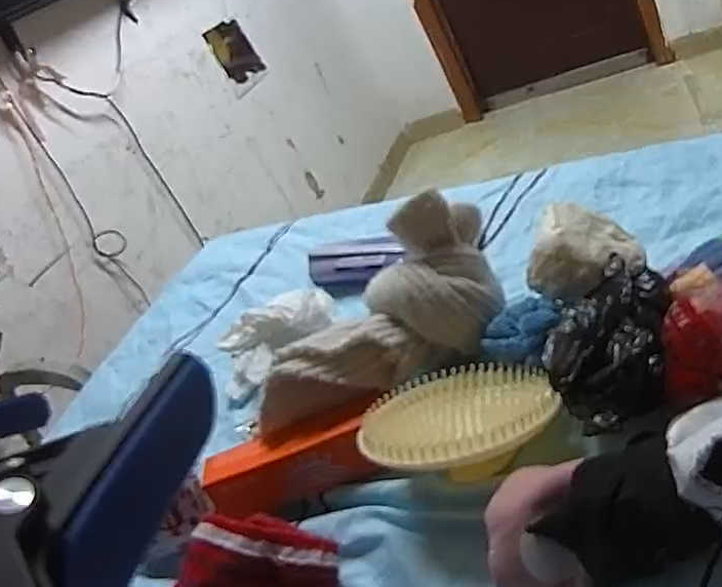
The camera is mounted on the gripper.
[request] Need depth of the point at column 690, row 22 from the camera.
a) 2.03 m
b) 1.24 m
[reply] a
[request] What distance separates the point at column 104, row 331 from the point at column 475, row 513?
a) 0.29 m
b) 0.58 m
c) 1.17 m
d) 0.15 m
[reply] c
[request] Relative to the point at column 40, row 458, how far back does the point at column 463, row 9 sit?
a) 0.78 m
b) 1.28 m
c) 2.12 m
[reply] c
[request] Could you estimate how far the point at column 104, row 331 is from the camera?
a) 2.06 m
b) 1.24 m
[reply] b
[request] the depth at the point at column 367, row 163?
a) 2.39 m
b) 1.34 m
c) 4.28 m
d) 7.65 m
[reply] a
[request] Depth estimate for the point at column 468, row 516, please.
a) 0.05 m
b) 0.22 m
c) 0.10 m
d) 0.02 m
[reply] b
[request] depth of the point at column 475, row 513
a) 0.22 m
b) 0.15 m
c) 0.07 m
d) 0.10 m
[reply] a
